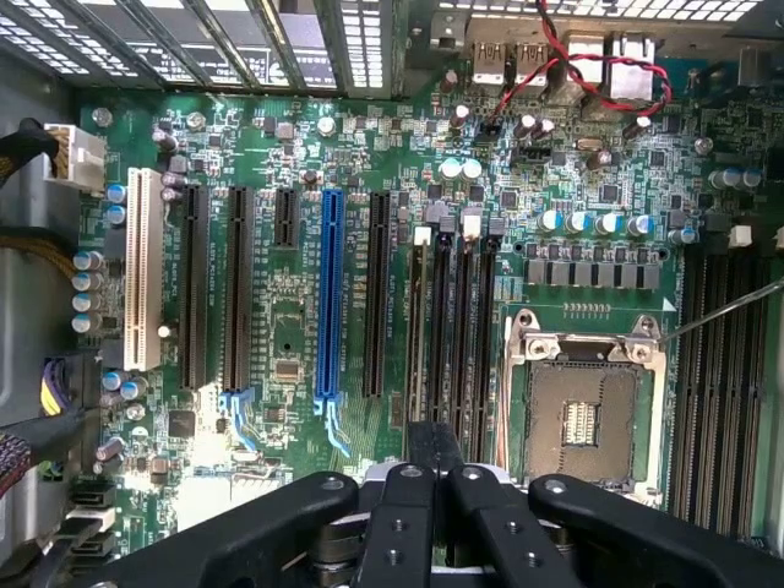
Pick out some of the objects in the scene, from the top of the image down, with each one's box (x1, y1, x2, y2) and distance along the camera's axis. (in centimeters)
1. green motherboard: [81, 61, 784, 554], 21.2 cm
2. white power connector: [43, 124, 107, 197], 19.4 cm

